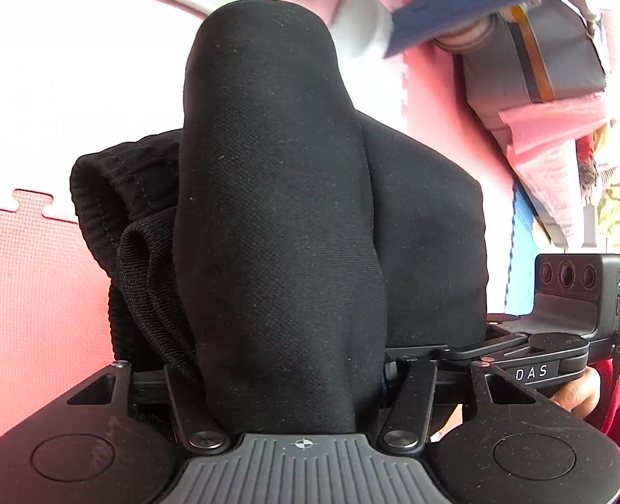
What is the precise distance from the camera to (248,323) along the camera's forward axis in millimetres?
70

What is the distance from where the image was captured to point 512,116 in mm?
878

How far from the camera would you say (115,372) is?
0.265 ft

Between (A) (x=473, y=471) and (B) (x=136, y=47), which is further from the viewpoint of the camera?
(B) (x=136, y=47)

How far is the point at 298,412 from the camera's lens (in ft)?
0.223

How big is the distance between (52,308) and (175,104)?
0.274 meters

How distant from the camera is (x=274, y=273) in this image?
0.071 metres

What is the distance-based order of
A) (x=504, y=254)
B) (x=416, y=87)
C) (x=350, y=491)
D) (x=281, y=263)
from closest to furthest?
1. (x=350, y=491)
2. (x=281, y=263)
3. (x=416, y=87)
4. (x=504, y=254)

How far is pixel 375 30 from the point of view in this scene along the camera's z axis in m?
0.524

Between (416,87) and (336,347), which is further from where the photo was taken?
(416,87)

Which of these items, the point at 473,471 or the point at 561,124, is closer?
the point at 473,471

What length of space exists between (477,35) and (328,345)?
982 mm

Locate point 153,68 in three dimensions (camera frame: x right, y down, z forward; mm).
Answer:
(-186, -224, 317)

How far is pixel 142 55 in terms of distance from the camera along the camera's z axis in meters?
0.306

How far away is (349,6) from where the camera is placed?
1.669ft

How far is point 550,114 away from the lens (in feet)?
2.548

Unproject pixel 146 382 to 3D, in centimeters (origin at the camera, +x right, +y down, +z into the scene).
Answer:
(-4.9, 3.8, 8.3)

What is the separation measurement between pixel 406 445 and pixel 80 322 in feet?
1.174

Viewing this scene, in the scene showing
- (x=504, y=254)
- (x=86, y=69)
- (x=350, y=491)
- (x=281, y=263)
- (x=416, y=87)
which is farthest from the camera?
(x=504, y=254)

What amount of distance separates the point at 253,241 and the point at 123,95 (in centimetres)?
35.4

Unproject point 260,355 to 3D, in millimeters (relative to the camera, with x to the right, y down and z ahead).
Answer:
(-11, 23, 70)

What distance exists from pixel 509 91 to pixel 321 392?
1077 millimetres

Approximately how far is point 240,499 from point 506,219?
1584mm
